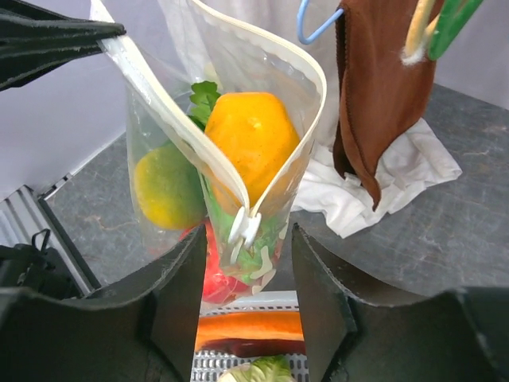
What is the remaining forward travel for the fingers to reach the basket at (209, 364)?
Still 1.5 centimetres.

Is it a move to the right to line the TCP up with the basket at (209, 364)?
nope

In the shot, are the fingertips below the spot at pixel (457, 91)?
Yep.

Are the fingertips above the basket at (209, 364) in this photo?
Yep.

